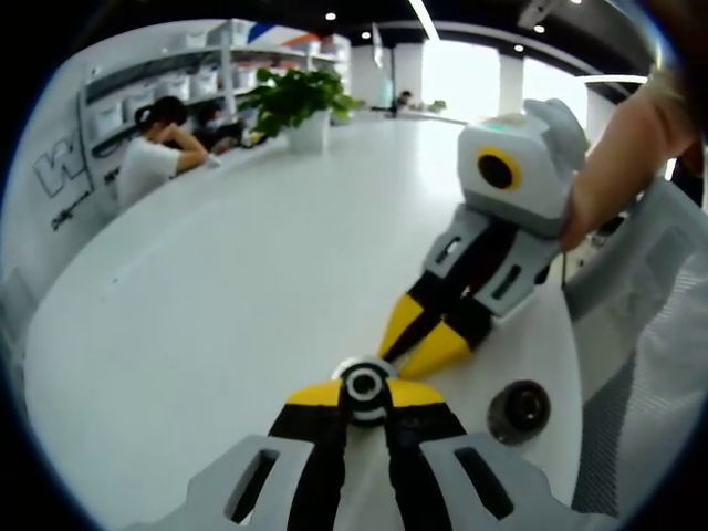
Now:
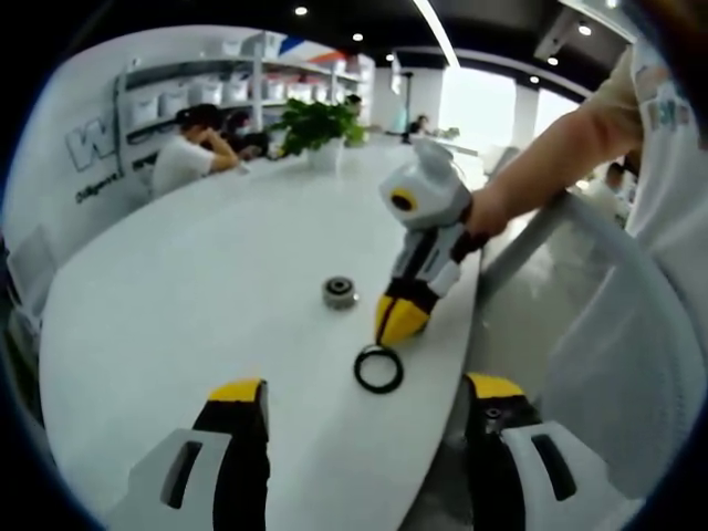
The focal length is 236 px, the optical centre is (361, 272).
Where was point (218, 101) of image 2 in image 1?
[186, 96]
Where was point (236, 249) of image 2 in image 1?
[188, 286]
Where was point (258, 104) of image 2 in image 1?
[230, 94]
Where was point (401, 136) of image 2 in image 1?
[387, 111]
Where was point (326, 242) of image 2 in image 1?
[329, 259]
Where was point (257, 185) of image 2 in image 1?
[226, 179]
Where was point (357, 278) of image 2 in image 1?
hidden
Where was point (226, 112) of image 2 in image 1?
[195, 107]
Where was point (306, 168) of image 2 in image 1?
[287, 152]
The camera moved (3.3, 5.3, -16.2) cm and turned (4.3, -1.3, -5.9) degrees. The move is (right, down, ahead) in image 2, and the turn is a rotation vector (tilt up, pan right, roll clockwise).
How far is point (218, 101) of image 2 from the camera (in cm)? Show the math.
Match in image 1: (186, 96)
Lens distortion: too large to triangulate
Depth ≈ 142.6 cm
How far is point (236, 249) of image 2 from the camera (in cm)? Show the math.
Match in image 1: (188, 286)
Lens distortion: too large to triangulate
Depth ≈ 37.9 cm
